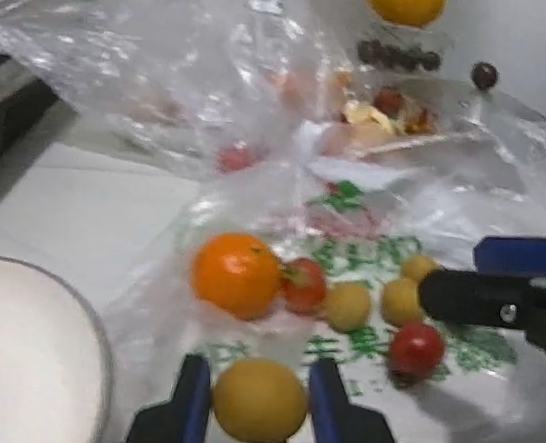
**Question:** Estimate depth: the spot at pixel <131, 303>. (Unit: centimeters)
**Answer:** 22.0 cm

**Question:** When you look at this photo, can you tell me which of the two, the white plate located at <14, 310> or the small yellow fruit located at <260, 400>, is positioned farther away from the camera that took it?
**Answer:** the white plate

**Question:** How far is the spot at pixel <104, 345> to the small yellow fruit located at <260, 400>? (Unit: centimeters)
**Answer:** 8.7 cm

**Question:** Which is the far one, the spot at pixel <507, 177> or the spot at pixel <193, 184>?
**Answer:** the spot at pixel <193, 184>

**Question:** From where the camera stands, is the spot at pixel <104, 345> or the spot at pixel <129, 222> closer?
**Answer:** the spot at pixel <104, 345>

**Question:** Let me know the depth of the spot at pixel <472, 208>. (Unit: centimeters)
**Answer:** 28.3 cm

